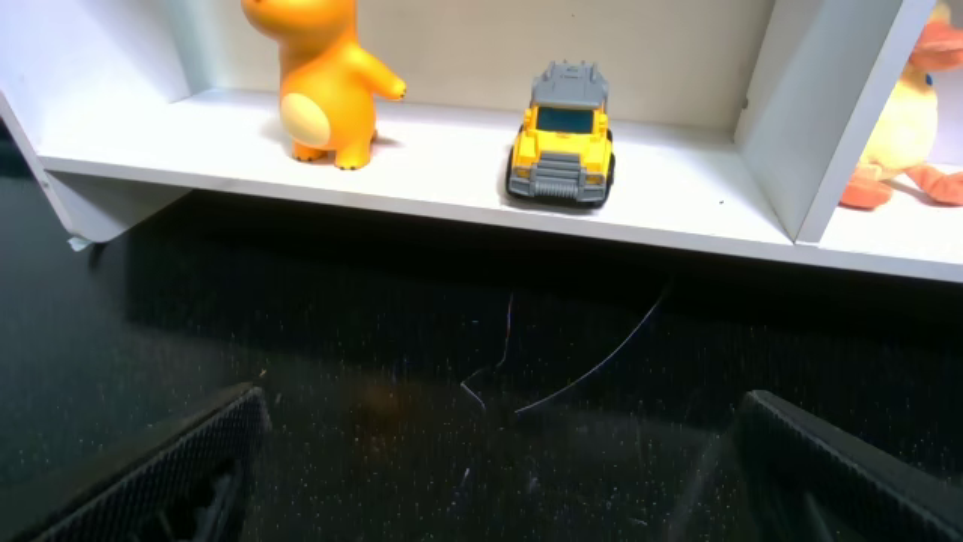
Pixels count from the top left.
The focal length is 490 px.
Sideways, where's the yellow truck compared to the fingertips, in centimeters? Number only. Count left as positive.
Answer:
-3.8
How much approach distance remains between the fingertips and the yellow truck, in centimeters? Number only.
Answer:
20.6
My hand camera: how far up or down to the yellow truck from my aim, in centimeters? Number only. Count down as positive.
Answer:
-2.1
